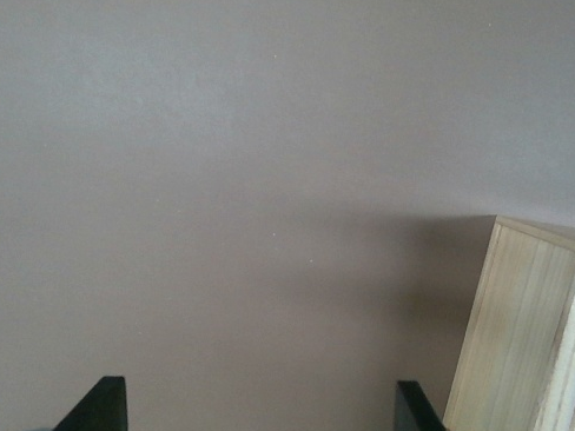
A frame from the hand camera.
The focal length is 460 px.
Taken left-right from the claw, the plain wooden box at x=556, y=359 is located 28.4 cm right.
